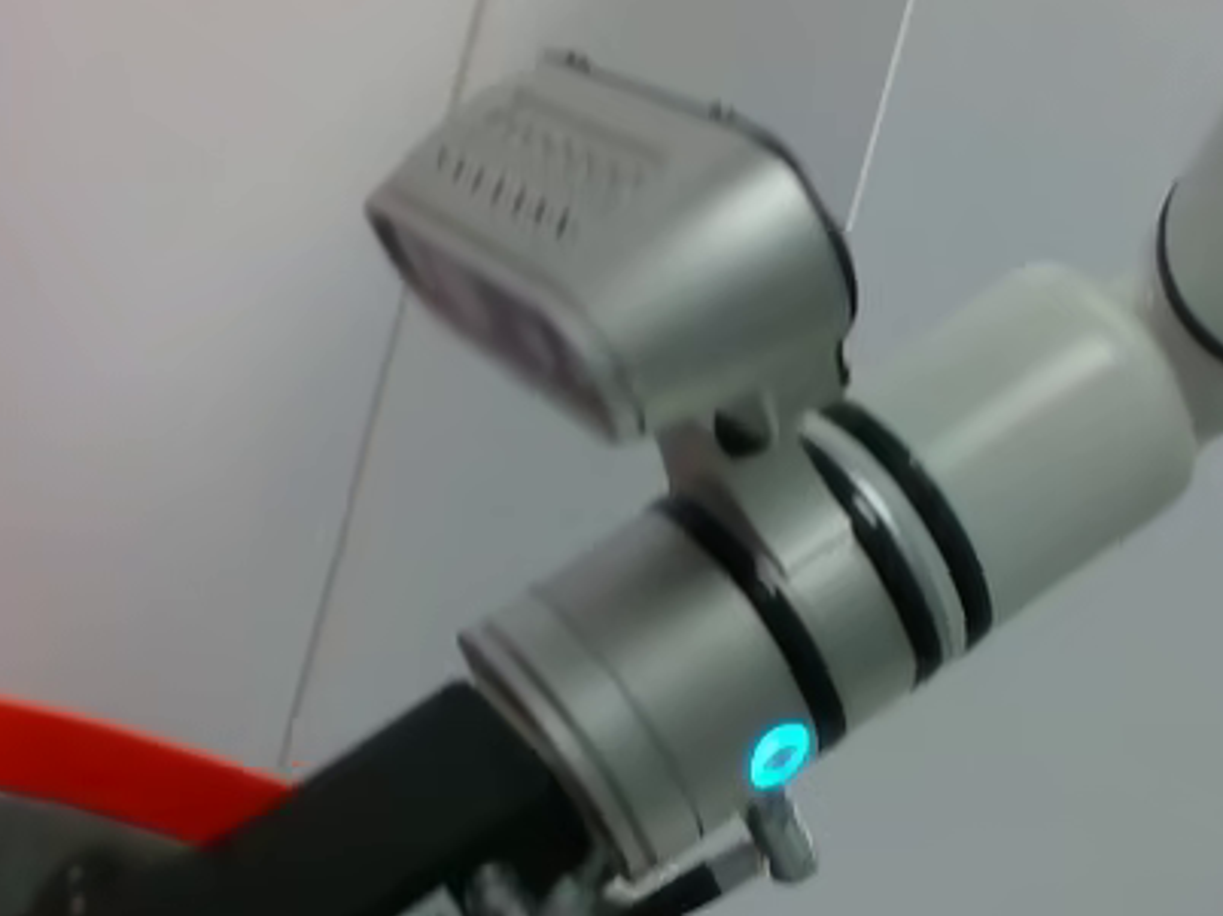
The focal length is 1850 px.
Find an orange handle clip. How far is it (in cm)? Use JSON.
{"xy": [4, 747], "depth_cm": 49.8}
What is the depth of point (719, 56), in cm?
85.4
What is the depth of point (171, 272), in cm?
56.6
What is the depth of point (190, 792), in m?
0.497
